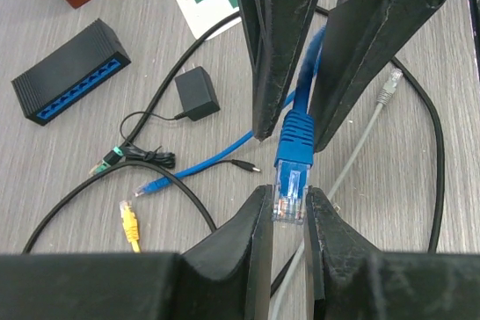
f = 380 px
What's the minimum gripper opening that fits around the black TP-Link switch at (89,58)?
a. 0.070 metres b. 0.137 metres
a. 0.070 metres
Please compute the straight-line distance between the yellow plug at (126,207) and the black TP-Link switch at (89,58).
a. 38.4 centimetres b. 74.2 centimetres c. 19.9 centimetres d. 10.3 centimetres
c. 19.9 centimetres
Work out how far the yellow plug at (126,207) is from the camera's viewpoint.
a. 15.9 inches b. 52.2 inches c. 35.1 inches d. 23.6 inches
a. 15.9 inches
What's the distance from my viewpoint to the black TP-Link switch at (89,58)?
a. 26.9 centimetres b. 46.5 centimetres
b. 46.5 centimetres
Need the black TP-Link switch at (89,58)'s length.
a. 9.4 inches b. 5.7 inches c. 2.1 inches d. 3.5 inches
b. 5.7 inches
